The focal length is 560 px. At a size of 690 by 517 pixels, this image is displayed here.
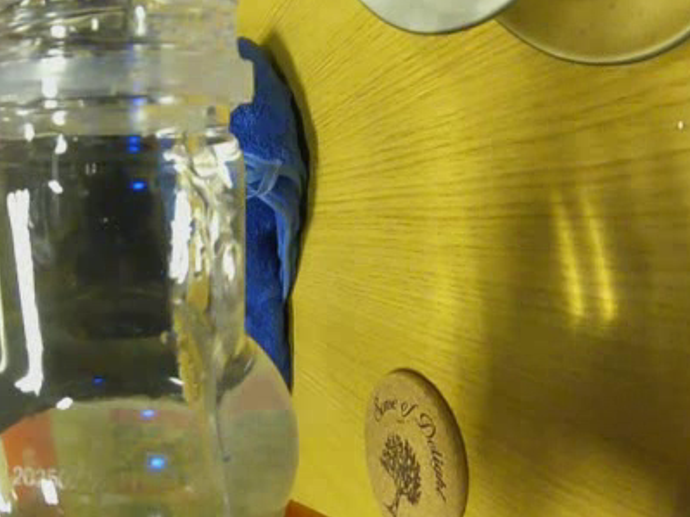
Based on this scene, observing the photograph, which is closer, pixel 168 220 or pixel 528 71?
pixel 168 220

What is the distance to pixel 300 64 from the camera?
311 mm

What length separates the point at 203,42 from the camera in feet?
0.23

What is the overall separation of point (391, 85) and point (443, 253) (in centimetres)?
8.2

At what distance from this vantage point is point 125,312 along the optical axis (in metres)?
0.07

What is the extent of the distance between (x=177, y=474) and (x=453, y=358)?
0.16 meters

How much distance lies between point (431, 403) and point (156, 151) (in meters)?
0.19

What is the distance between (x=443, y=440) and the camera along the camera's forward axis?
0.718 feet

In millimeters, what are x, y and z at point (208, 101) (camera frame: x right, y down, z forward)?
(-18, -26, 74)

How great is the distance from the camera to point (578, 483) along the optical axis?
0.15 meters

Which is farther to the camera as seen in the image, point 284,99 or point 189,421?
point 284,99

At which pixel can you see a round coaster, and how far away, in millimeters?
[415, 457], 241 millimeters

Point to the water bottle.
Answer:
[113, 327]

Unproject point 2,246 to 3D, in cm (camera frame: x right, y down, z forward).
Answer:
(-4.6, -0.2, 6.5)

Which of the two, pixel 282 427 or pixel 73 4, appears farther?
pixel 282 427

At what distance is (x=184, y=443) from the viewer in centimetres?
7.3

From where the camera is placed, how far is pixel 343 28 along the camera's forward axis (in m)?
0.26

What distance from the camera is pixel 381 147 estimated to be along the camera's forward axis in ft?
0.82
